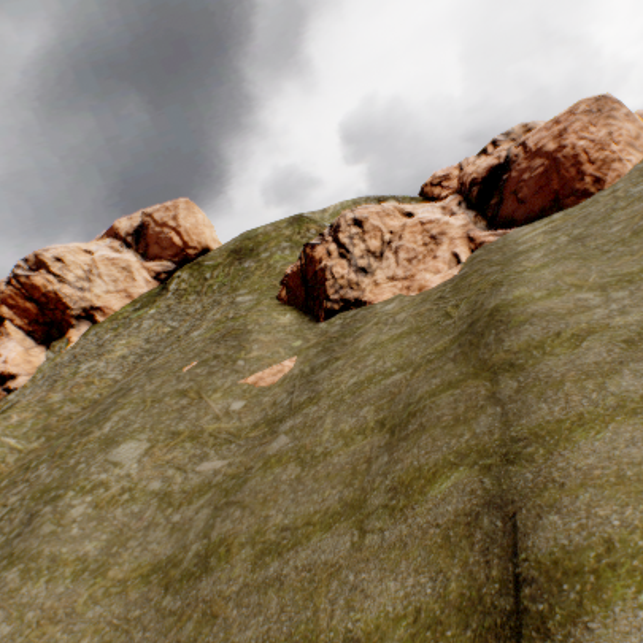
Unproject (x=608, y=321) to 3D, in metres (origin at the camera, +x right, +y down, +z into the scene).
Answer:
(6.83, 0.00, 11.51)

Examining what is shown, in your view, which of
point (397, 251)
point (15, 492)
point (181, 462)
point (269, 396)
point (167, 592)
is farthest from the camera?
point (397, 251)

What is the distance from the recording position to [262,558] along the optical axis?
11776 mm

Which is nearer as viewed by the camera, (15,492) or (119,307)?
(15,492)

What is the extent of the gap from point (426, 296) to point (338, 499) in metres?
13.1

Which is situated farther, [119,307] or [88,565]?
[119,307]

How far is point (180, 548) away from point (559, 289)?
1314cm

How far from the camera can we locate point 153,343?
42.1 meters

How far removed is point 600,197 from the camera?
21610 millimetres

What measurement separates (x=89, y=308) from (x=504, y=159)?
4559 centimetres

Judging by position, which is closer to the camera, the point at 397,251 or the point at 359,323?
the point at 359,323

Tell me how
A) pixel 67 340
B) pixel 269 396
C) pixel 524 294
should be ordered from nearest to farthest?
pixel 524 294 < pixel 269 396 < pixel 67 340

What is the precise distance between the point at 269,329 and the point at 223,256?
1001 inches

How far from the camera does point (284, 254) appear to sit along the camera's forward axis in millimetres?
49089

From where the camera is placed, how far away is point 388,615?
313 inches

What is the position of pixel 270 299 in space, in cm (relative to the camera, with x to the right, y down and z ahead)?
(-359, -164, 3756)

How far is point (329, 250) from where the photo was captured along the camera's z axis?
109 ft

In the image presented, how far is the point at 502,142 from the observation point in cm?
4886

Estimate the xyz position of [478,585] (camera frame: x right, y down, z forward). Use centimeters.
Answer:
(229, 381, 719)

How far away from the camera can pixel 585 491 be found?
727 centimetres

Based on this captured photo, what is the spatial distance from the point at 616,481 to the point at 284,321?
2567 cm

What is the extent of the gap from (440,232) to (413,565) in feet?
72.5

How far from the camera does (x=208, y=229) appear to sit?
210ft
